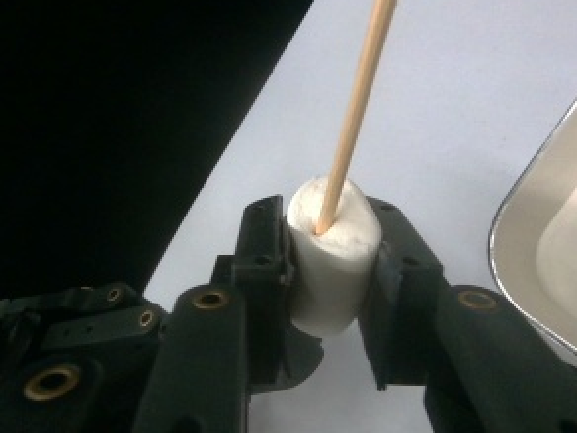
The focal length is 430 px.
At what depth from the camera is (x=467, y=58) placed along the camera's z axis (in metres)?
0.218

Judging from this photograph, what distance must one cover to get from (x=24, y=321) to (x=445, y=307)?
14.0cm

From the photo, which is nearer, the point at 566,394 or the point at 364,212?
the point at 566,394

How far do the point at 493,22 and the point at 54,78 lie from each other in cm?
84.8

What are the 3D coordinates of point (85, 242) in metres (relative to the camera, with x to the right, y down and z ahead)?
(-0.470, 0.060, 0.978)

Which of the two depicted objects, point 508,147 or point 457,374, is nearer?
point 457,374

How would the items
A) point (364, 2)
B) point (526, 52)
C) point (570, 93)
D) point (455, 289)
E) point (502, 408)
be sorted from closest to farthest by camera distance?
point (502, 408), point (455, 289), point (570, 93), point (526, 52), point (364, 2)

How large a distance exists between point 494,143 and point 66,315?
0.608ft

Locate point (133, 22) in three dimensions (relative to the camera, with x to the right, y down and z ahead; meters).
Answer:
(-0.295, -0.368, 0.798)

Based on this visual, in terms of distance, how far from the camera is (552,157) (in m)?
0.148

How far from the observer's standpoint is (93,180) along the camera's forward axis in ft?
3.021

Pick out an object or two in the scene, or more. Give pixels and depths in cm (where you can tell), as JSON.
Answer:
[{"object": "marshmallow", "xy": [332, 252], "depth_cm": 8.8}, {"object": "wooden skewer", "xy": [362, 93]}, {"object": "tray", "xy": [572, 301], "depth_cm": 14.1}]

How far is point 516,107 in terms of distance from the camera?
0.186 meters

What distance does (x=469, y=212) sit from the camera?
18.5 centimetres

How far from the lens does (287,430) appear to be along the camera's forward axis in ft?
0.725

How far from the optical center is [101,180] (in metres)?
0.923

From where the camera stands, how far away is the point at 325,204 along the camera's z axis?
8.7cm

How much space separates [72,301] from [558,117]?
0.197 meters
